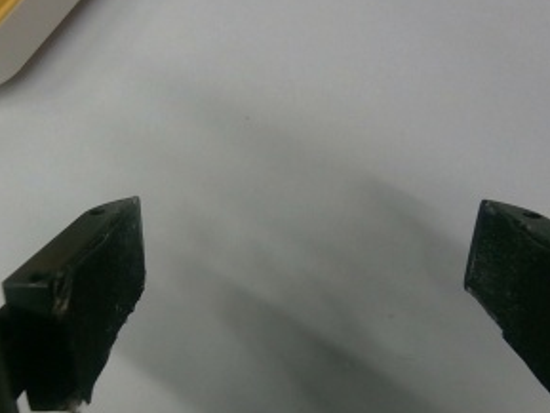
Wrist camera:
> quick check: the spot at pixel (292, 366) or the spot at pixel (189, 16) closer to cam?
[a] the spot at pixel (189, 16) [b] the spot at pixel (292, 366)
[b]
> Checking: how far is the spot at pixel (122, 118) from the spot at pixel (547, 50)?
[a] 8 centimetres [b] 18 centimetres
[b]
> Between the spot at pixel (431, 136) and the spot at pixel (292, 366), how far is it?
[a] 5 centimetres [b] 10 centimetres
[b]
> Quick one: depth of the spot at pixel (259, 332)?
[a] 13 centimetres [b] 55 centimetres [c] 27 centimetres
[a]
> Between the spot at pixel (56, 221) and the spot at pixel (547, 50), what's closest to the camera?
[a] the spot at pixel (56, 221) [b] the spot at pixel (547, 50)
[a]
